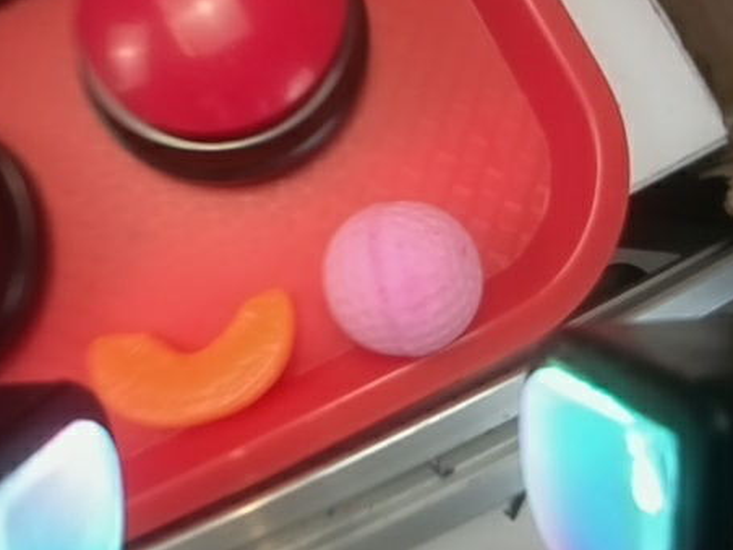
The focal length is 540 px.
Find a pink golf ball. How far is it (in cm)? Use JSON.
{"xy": [401, 262], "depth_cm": 12.5}
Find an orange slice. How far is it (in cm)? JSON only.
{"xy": [156, 385], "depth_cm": 14.6}
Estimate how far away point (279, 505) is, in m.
0.142
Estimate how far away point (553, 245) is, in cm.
15.4
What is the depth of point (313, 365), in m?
0.156
